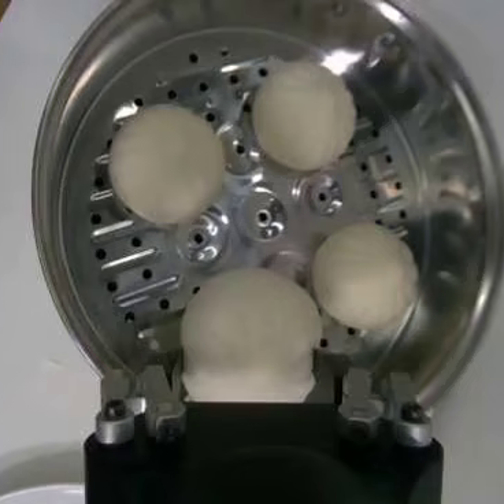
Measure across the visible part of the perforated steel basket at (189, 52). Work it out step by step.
Physical size ~ 29.4 cm
Edges: (35, 165), (502, 212)
Size in the image = sqrt((502 - 35)**2 + (212 - 165)**2) = 469 px
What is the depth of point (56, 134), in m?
0.239
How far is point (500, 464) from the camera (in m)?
0.515
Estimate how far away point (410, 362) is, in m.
0.313
